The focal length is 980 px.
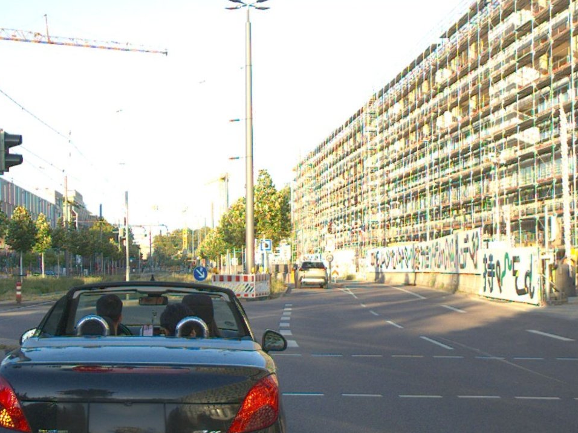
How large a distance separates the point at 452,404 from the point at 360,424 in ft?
5.64

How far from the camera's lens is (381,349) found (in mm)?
17907

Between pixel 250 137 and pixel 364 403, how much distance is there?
3220cm

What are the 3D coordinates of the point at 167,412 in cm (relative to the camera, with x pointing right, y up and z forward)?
(-60, -93, 480)

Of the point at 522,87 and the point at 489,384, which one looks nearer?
the point at 489,384

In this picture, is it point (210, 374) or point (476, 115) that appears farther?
point (476, 115)

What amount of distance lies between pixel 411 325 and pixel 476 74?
59.5 metres

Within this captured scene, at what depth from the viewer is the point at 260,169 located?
47623 millimetres

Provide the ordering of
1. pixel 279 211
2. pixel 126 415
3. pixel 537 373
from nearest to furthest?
pixel 126 415 < pixel 537 373 < pixel 279 211

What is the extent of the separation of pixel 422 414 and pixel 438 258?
50317 mm

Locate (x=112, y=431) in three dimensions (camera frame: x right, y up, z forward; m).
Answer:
(-0.89, -1.04, 4.86)

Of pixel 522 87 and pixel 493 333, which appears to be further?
pixel 522 87

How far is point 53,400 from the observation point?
4.84 meters

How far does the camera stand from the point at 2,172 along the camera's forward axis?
13.7 meters

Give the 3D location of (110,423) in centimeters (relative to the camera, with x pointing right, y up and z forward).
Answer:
(-88, -98, 475)

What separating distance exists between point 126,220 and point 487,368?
2944 cm

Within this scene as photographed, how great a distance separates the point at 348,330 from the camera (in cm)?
2288

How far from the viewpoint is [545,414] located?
10.3 m

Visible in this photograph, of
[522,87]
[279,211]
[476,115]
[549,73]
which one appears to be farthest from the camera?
[476,115]

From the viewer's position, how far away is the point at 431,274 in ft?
205

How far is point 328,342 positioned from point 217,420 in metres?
14.6

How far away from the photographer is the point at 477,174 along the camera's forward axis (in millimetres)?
80601

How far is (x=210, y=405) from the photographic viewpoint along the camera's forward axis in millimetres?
4927
